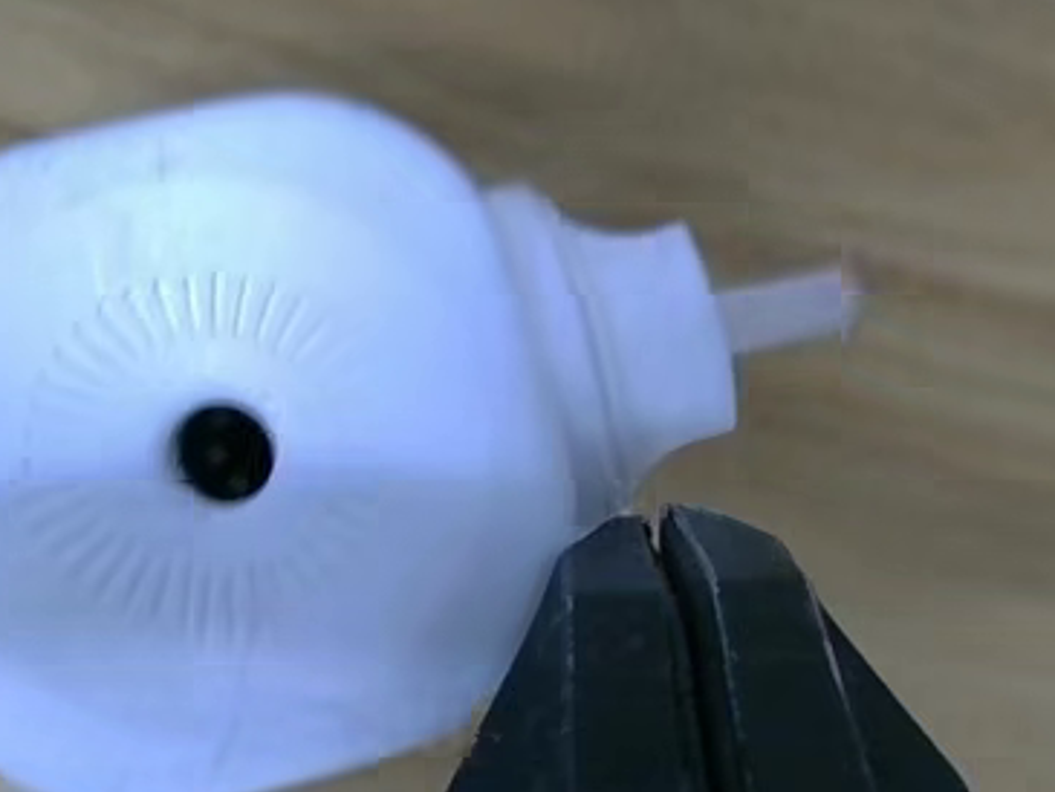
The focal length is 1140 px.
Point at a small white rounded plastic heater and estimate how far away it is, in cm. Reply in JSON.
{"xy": [203, 452], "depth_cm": 9.5}
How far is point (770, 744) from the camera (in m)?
0.07
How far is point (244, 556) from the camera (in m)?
0.09
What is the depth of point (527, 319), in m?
0.10
